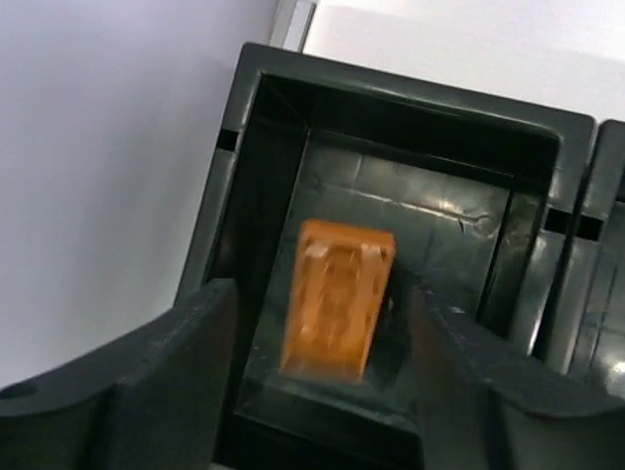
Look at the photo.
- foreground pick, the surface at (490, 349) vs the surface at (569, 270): The surface at (490, 349)
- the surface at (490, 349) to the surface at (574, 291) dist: 3.1 inches
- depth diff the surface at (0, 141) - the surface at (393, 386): -2.9 inches
